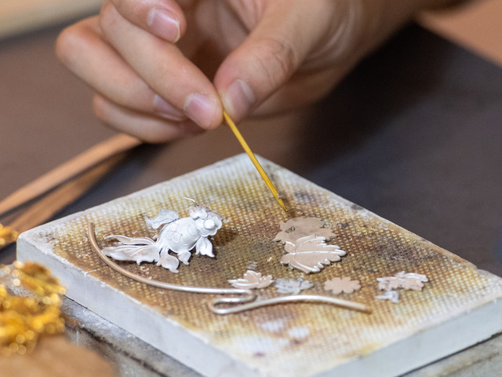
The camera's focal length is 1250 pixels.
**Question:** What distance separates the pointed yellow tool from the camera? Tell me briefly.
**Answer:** 53.8 centimeters from the camera.

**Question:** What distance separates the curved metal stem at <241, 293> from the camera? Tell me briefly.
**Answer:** 47.3 centimeters from the camera.

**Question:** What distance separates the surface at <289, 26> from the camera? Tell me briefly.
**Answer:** 59.0 centimeters from the camera.

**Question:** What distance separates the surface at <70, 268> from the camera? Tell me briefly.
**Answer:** 49.1 centimeters from the camera.

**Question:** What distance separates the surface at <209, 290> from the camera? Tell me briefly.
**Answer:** 47.3 centimeters from the camera.

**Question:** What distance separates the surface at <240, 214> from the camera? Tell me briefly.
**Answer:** 52.9 centimeters from the camera.

